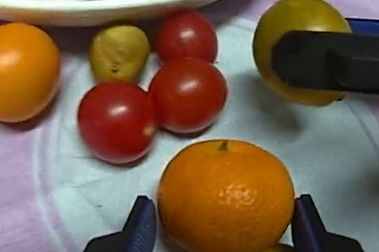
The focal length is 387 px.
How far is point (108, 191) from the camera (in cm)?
13.4
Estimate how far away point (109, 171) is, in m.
0.139
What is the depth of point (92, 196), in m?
0.132
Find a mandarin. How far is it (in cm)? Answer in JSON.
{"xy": [225, 198], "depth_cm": 10.4}
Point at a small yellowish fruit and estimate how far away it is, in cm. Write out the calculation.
Pixel: (118, 52)
Opposite edges: (88, 53), (150, 54)
Apparent size = sqrt((150 - 88)^2 + (54 - 53)^2) = 62 px
Real size: about 2.5 cm
Depth = focal length * real size / apparent size = 387 * 2.5 / 62 = 15.6 cm
